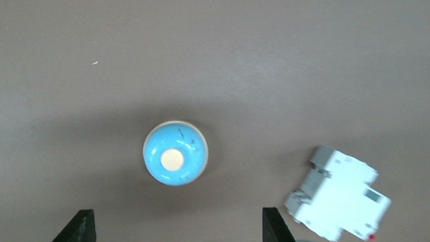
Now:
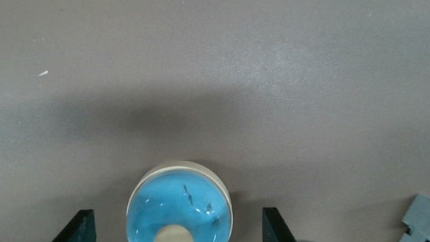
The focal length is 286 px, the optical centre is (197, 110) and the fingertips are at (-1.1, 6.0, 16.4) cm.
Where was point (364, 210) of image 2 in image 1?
[288, 154]
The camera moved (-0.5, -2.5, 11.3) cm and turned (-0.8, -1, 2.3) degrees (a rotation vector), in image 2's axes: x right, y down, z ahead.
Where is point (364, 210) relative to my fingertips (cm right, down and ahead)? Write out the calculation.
In image 1: (288, 154)
Lens distortion: small
Without the rotation = (288, 154) rotated by (0.8, 1, -2.3) degrees = (295, 146)
Shift in x = 295 - 364 = -69 px
Pixels from centre = 295 - 197 = 98 px
Depth = (focal length × move right - pixels from centre × move ahead) / shift = (286 × (-0.5) - 98 × 11.3) / (-69) = (-143 - 1107.4) / (-69) = -1250.4 / (-69) = 18.1 cm
Right of the camera ≈ 10.8 cm
Down from the camera ≈ 6.5 cm
Offset = (right, down, depth) - fingertips = (10.8, 6.5, 18.1) - (-1.1, 6.0, 16.4) = (11.9, 0.5, 1.7) cm
Between the fingers? no
